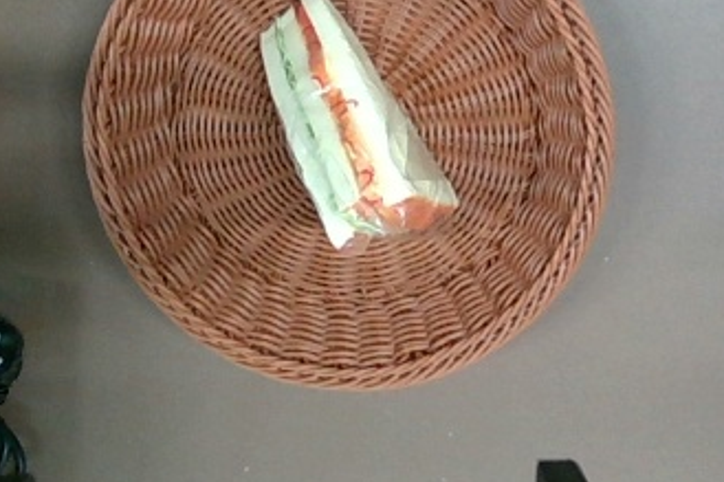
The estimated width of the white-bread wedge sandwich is 5.7 cm.
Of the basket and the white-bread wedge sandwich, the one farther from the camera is the basket.
